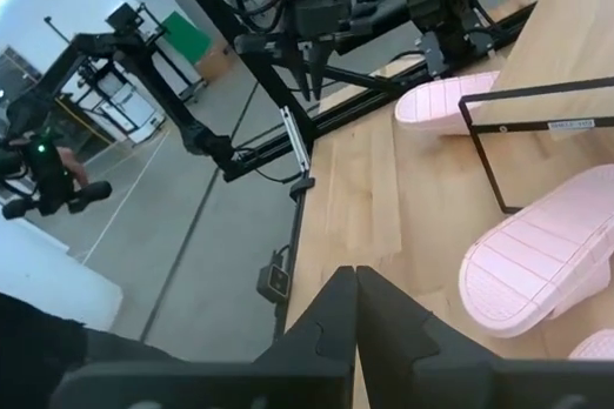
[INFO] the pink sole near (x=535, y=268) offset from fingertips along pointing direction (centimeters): 22.4
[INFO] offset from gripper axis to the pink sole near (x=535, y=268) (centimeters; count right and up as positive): [19.2, -12.1]
